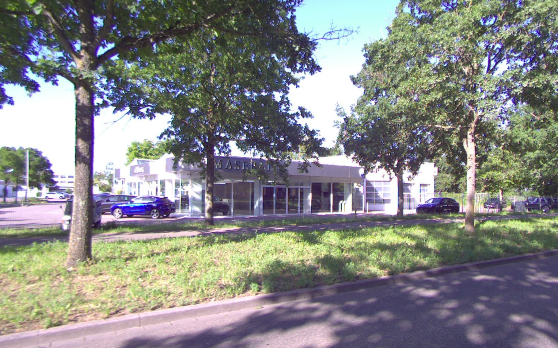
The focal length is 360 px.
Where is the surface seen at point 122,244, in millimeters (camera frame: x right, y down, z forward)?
(-3743, 1617, 8543)

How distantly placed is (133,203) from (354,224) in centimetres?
1924

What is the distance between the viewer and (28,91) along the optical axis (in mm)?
10634

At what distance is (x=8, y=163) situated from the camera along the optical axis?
166 ft

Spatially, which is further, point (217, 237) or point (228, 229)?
point (228, 229)

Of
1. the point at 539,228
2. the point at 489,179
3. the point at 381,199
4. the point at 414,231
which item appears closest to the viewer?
the point at 414,231

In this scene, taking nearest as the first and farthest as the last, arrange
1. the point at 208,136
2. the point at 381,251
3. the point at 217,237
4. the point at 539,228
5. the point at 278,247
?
the point at 381,251
the point at 278,247
the point at 217,237
the point at 539,228
the point at 208,136

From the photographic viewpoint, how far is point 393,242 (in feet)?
31.2

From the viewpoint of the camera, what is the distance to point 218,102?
16531mm

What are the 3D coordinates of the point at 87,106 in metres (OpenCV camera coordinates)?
(-3.47, -1.17, 6.52)

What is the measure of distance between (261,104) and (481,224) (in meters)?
10.1

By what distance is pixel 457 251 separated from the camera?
8476 mm

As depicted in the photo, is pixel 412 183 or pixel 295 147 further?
pixel 412 183

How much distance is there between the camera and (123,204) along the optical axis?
1055 inches

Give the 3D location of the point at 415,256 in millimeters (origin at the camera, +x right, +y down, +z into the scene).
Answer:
(2895, 1679, 7615)

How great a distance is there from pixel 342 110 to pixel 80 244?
652 inches

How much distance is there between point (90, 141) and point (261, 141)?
35.6 ft

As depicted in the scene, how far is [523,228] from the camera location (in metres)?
12.9

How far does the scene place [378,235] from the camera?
33.8ft

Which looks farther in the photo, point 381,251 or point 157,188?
point 157,188

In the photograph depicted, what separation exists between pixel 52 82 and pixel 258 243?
18.0 feet

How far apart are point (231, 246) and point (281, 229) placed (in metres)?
3.70

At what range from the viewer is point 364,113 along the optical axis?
21328mm
